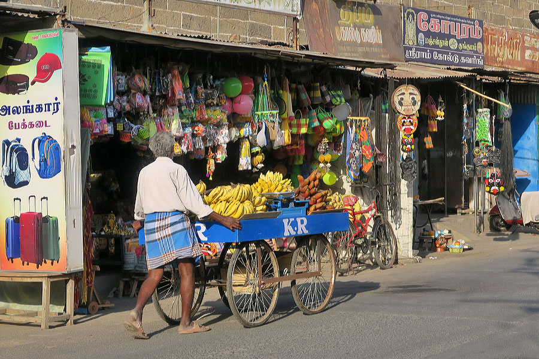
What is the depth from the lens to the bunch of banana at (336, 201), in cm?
1135.9
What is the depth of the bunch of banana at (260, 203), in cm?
846.1
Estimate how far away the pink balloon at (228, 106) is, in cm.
1003.1
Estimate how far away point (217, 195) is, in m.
7.652
